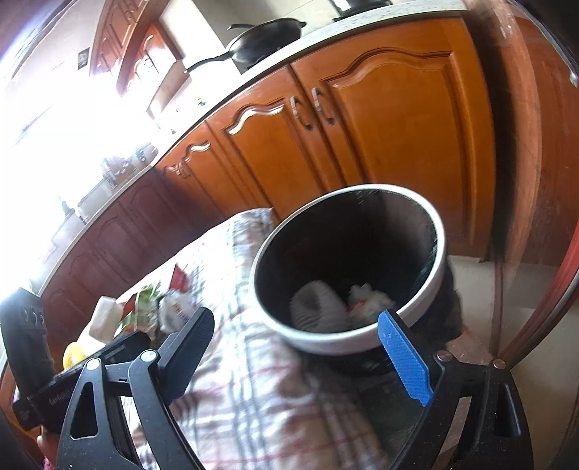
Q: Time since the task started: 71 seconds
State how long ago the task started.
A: The task started 71 seconds ago.
Q: i need the depth for the grey wad at [315, 307]
(in centimetres)
A: 27.5 cm
Q: Give me the difference in range between the spot at [313, 152] and the bin at [325, 345], the first being farther. (in centimetres)
A: 47.9 cm
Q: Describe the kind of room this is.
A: It looks like a kitchen with wooden cabinets and a light countertop.
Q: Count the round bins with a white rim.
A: Just one.
Q: How far away from the viewer does the spot at [394, 189] sit? (in centimetres)
A: 23.6 cm
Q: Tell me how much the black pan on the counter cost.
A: I can't tell what the pan cost from a photo.
